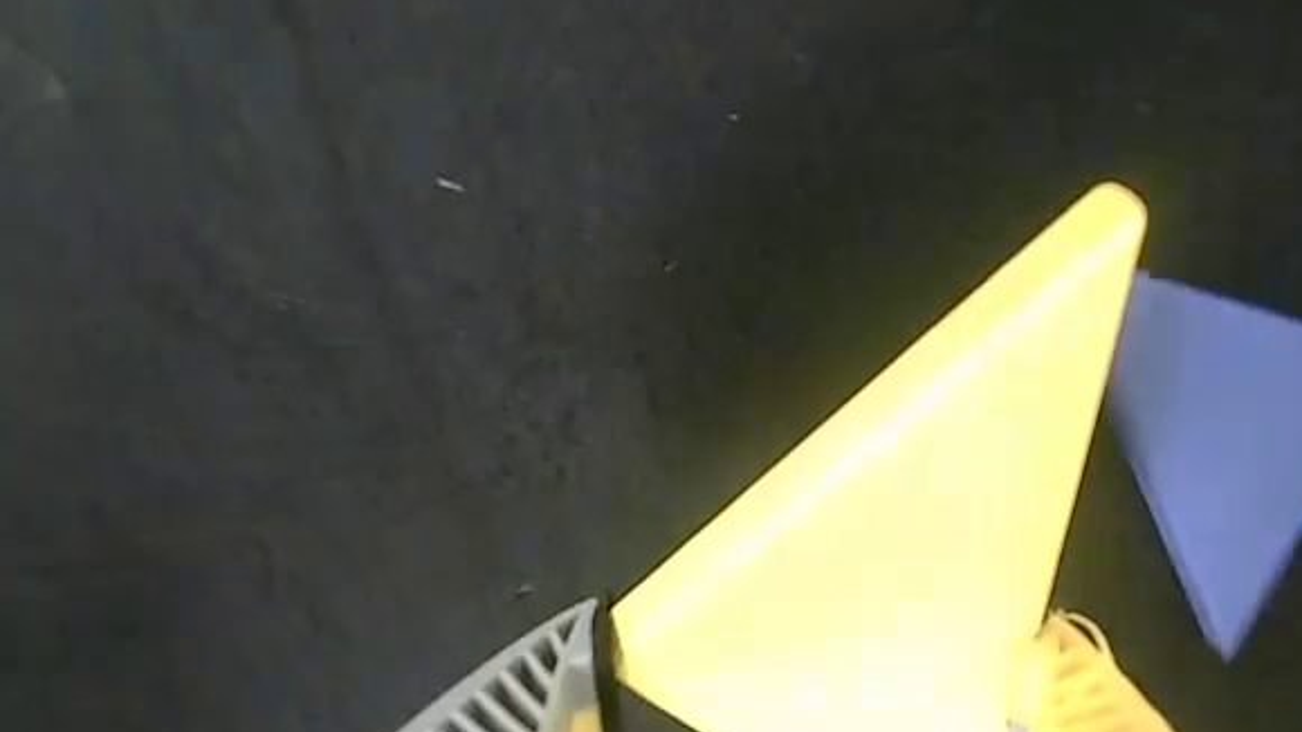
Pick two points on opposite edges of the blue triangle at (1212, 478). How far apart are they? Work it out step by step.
Actual size ≈ 3.8 cm
Edge pixels: (1181, 576), (1265, 313)
Size in the image = √((1265 − 1181)² + (576 − 313)²) = 276 px
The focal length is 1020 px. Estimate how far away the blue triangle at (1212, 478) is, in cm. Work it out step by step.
Distance from the camera = focal length × actual size ÷ size in the image = 1020 × 3.8 ÷ 276 = 14.0 cm
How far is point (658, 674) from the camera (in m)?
0.12
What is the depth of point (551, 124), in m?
0.13
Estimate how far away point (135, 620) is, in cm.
16.1
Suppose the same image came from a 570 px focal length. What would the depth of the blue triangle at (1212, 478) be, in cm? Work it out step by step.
Distance from the camera = focal length × actual size ÷ size in the image = 570 × 3.8 ÷ 276 = 7.8 cm
